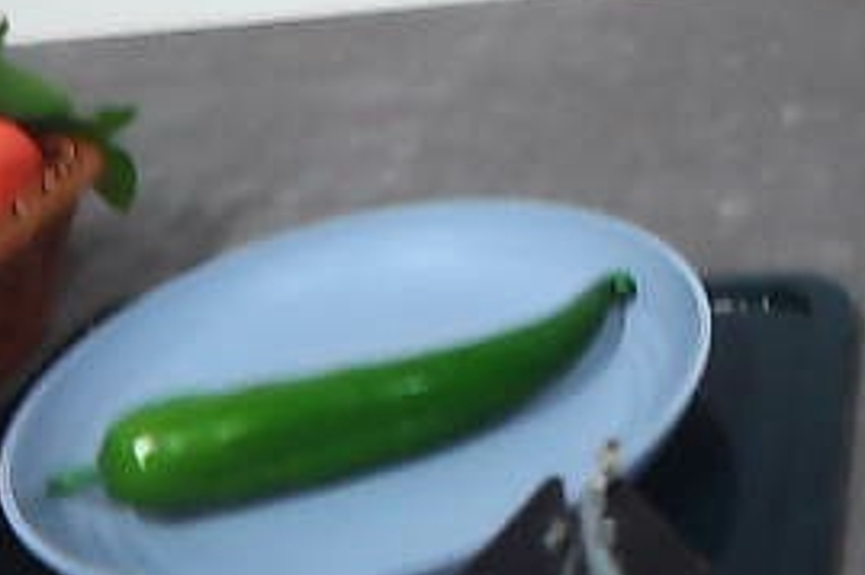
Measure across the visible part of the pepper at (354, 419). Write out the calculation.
Actual size ≈ 2.9 cm
Endpoints: (340, 368), (369, 470)
Size in the image = √((369 − 340)² + (470 − 368)²) = 106 px
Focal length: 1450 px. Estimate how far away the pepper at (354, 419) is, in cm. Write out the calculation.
Distance = focal length × actual size ÷ size in the image = 1450 × 2.9 ÷ 106 = 39.7 cm
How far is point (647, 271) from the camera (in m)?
0.441
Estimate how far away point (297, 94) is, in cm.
70.3
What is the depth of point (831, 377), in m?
0.414
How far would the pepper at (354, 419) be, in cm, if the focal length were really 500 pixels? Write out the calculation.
Distance = focal length × actual size ÷ size in the image = 500 × 2.9 ÷ 106 = 13.7 cm
